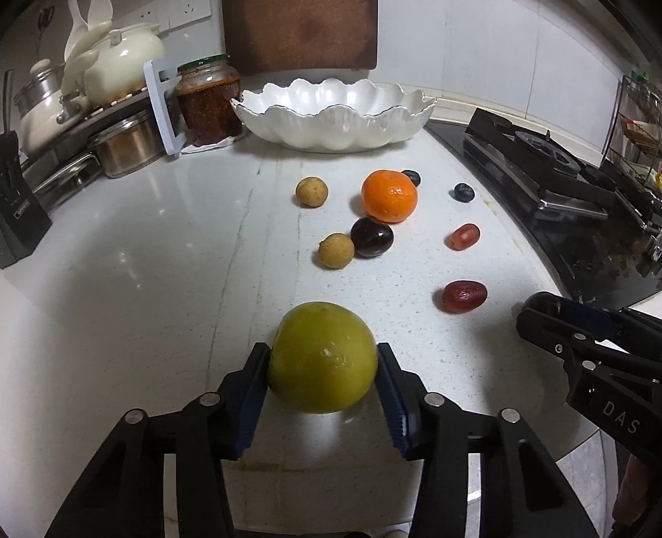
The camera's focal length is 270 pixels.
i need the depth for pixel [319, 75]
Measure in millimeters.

416 mm

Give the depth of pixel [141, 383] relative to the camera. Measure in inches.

4.7 in

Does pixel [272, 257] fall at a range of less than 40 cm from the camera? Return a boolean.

True

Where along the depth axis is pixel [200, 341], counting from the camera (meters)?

0.140 m

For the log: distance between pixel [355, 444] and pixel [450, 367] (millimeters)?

65 mm

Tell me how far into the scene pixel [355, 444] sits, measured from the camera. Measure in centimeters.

10.3 cm

